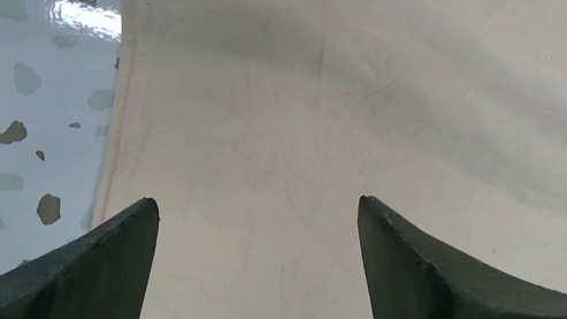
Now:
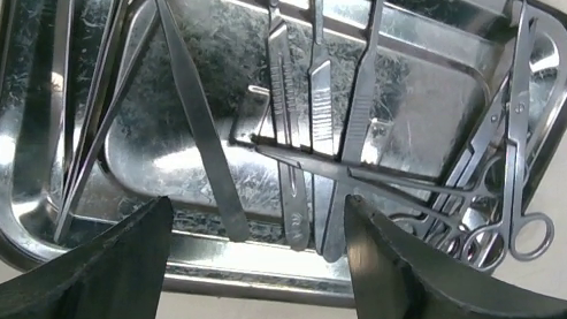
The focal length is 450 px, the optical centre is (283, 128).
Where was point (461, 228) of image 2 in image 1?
out of view
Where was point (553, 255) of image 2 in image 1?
out of view
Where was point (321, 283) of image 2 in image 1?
out of view
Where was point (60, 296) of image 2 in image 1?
on the gripper
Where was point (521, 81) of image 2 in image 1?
out of view
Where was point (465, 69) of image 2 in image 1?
out of view
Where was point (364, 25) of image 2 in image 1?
out of view
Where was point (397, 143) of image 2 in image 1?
out of view
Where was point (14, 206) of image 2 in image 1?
out of view
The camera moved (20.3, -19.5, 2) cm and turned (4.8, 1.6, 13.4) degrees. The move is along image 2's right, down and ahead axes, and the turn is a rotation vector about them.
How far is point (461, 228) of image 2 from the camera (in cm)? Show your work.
In image 1: out of view, so can't triangulate
Estimated depth ≈ 23.2 cm
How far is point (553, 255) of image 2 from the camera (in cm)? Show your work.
In image 1: out of view, so can't triangulate
Estimated depth ≈ 26.4 cm
